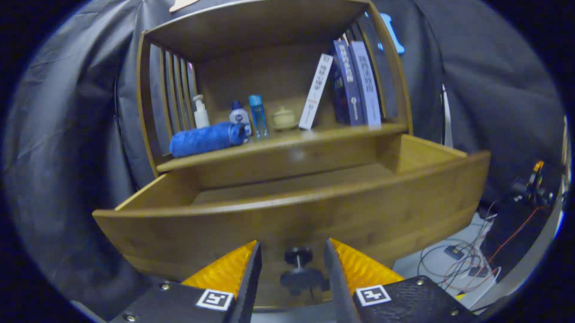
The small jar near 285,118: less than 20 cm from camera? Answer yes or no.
no
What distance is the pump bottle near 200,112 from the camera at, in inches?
21.6 in
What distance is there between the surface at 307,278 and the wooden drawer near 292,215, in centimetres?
6.9 cm
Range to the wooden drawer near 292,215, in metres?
0.152 m
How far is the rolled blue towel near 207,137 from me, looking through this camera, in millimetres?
386 mm
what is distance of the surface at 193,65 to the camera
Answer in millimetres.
566 mm
